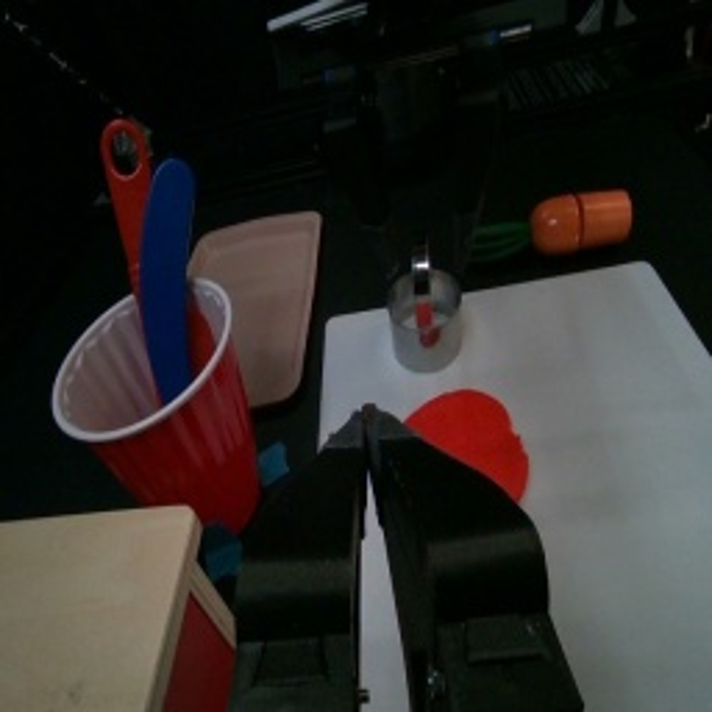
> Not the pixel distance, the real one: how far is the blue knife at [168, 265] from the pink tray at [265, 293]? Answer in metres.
0.190 m.
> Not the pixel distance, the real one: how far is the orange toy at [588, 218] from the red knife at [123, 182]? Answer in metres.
0.348 m.
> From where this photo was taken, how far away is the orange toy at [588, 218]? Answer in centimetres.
36.1 cm.
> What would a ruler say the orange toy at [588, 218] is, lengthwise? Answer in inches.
3.1 in.
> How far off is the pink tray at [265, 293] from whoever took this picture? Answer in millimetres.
444 mm.
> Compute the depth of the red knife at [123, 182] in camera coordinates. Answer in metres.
0.256 m.
